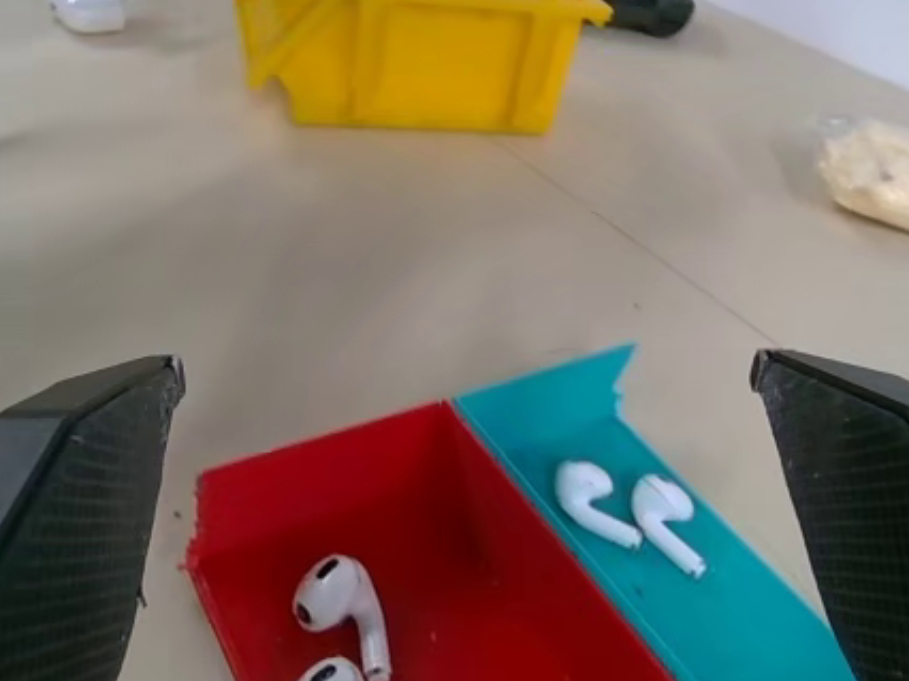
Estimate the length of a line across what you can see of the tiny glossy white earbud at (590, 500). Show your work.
Physical span ≈ 2.7 cm
Edges: (569, 462), (612, 541)
Span in pixels = √((612 - 569)² + (541 - 462)²) = 90 px
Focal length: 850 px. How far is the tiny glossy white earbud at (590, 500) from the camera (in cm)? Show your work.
Depth = focal length × physical span / span in pixels = 850 × 2.7 / 90 = 25.5 cm
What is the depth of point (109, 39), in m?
0.488
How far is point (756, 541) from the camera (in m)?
0.273
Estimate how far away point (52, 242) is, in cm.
32.7
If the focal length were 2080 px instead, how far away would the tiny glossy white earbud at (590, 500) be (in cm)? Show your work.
Depth = focal length × physical span / span in pixels = 2080 × 2.7 / 90 = 62.4 cm
